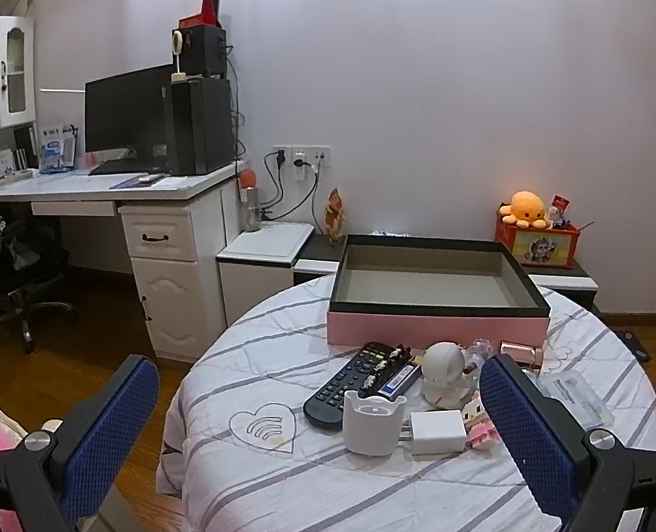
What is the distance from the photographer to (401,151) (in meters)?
1.531

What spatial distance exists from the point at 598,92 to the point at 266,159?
1.525 metres

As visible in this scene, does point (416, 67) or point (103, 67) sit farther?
point (103, 67)

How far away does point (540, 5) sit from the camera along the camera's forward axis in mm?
1159

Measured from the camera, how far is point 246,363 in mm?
431

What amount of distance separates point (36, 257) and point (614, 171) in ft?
8.931

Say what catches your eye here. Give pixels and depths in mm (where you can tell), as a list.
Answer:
- white cup (374, 414): 305 mm
- black remote (348, 385)

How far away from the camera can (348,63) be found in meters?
1.419

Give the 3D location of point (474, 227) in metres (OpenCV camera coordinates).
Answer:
(0.640, -0.162, 1.602)

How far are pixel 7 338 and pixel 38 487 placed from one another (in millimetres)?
2163

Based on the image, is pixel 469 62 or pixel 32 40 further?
pixel 32 40

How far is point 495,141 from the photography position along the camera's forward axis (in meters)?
1.441

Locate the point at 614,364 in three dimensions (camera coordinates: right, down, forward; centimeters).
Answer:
(37.1, 13.3, 39.0)

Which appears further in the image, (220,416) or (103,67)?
(103,67)

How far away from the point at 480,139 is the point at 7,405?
2.244 metres

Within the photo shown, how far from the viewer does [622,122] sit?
4.168ft

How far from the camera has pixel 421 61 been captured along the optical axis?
1.366m

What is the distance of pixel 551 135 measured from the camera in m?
1.379
